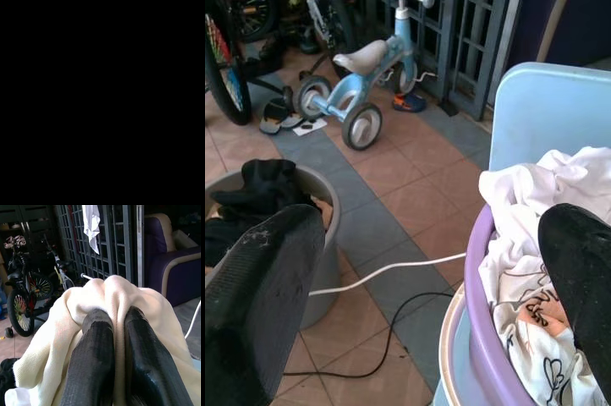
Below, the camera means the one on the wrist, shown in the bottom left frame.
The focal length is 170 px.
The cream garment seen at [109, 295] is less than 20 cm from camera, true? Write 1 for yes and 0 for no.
1

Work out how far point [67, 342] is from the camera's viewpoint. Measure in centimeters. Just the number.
9.6

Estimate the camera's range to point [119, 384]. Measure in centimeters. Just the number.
7.0

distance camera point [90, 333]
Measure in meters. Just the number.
0.067

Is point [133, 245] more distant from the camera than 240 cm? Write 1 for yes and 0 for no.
0

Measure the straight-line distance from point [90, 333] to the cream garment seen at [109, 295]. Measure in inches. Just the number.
1.2

